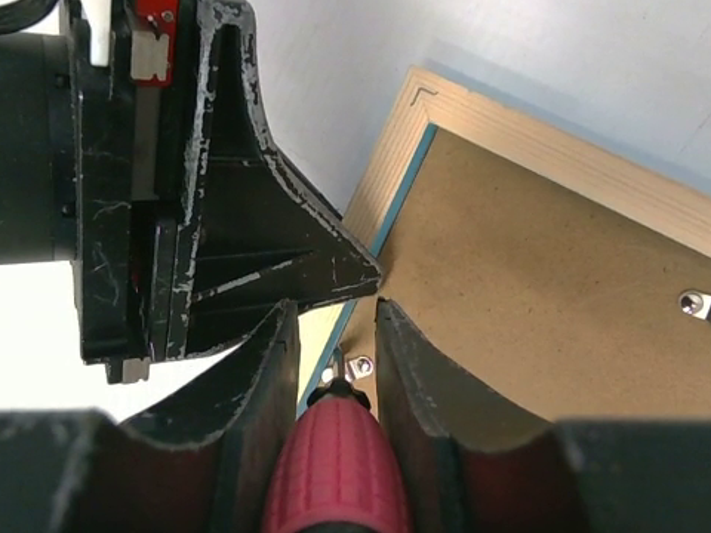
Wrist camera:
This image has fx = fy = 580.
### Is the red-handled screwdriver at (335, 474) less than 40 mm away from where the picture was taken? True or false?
False.

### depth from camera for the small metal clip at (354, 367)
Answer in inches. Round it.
9 in or so.

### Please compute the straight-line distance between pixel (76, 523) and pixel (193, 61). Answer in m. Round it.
approx 0.10 m

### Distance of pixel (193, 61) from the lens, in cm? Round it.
That's 12 cm.

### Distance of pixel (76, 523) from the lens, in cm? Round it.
Depth: 3 cm.

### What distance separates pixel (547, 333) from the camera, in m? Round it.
It's 0.19 m away.

